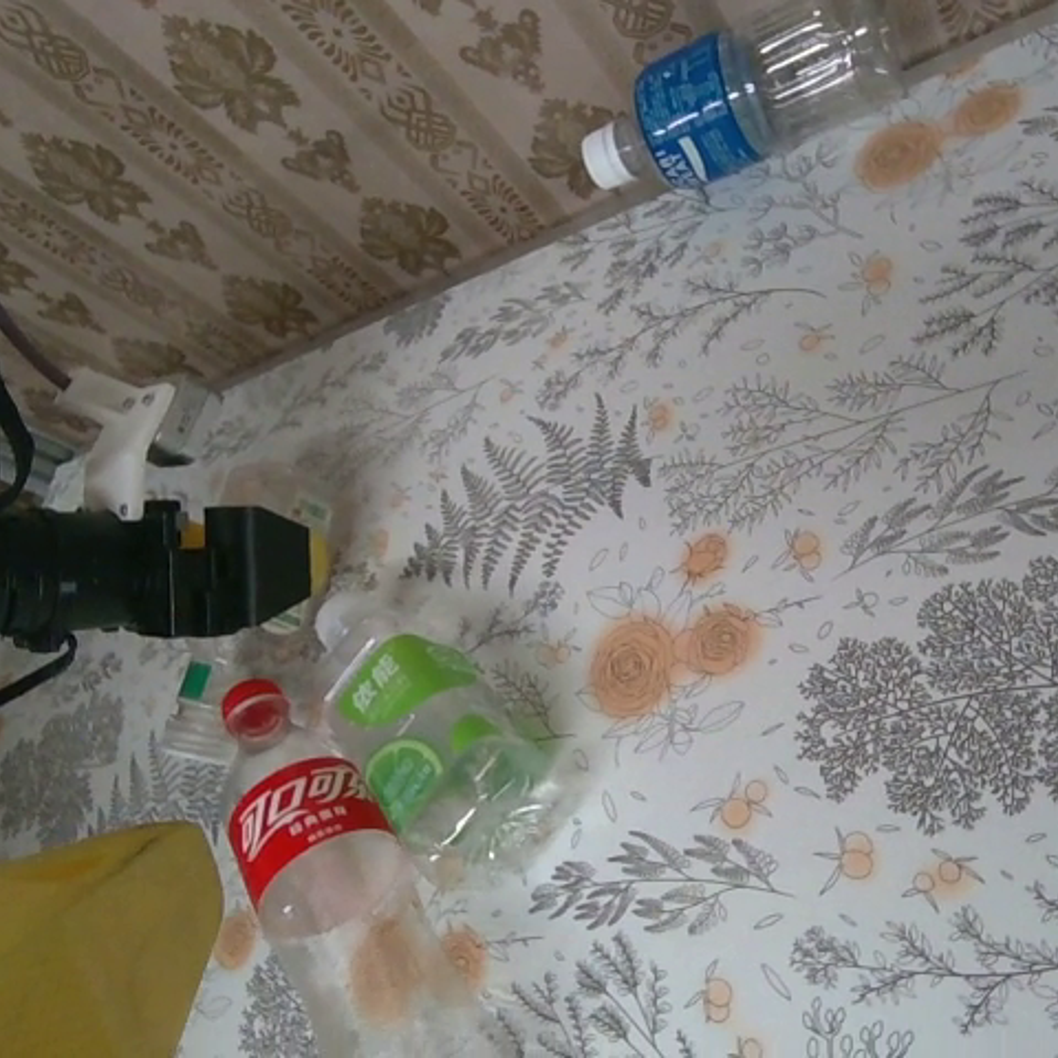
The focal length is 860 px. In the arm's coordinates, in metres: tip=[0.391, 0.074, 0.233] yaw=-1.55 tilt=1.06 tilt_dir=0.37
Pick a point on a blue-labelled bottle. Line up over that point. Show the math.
Blue-labelled bottle: at (730, 100)
Going straight down, the gripper lands at: (1020, 952)
Gap right in the picture: about -0.037 m
Gap up in the picture: about 0.357 m
Picture right, in the arm's axes = (cos(yaw), sin(yaw)) = (cos(-1.55), sin(-1.55)) = (0.021, -1.000)
Picture up, in the arm's axes = (-sin(yaw), cos(yaw)) = (1.000, 0.021)
Move = gap right * picture right + gap up * picture up = -0.037 * (0.021, -1.000) + 0.357 * (1.000, 0.021) = (0.356, 0.044) m
Goal = tip + move = (0.391, 0.074) + (0.356, 0.044) = (0.747, 0.118) m
Distance to move = sqrt(0.356^2 + 0.044^2) = 0.359 m
Lined up before moving (within 0.02 m)? 0.359 >= 0.02, so no
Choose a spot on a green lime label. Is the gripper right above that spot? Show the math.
Green lime label: at (402, 770)
Going straight down, the gripper lands at: (1020, 952)
Gap right in the picture: about -0.202 m
Gap up in the picture: about 0.070 m
Picture right, in the arm's axes = (cos(yaw), sin(yaw)) = (cos(-1.55), sin(-1.55)) = (0.021, -1.000)
Picture up, in the arm's axes = (-sin(yaw), cos(yaw)) = (1.000, 0.021)
Move = gap right * picture right + gap up * picture up = -0.202 * (0.021, -1.000) + 0.070 * (1.000, 0.021) = (0.066, 0.203) m
Goal = tip + move = (0.391, 0.074) + (0.066, 0.203) = (0.457, 0.277) m
Distance to move = sqrt(0.066^2 + 0.203^2) = 0.213 m
Lined up (within 0.02 m)? 0.213 >= 0.02, so no
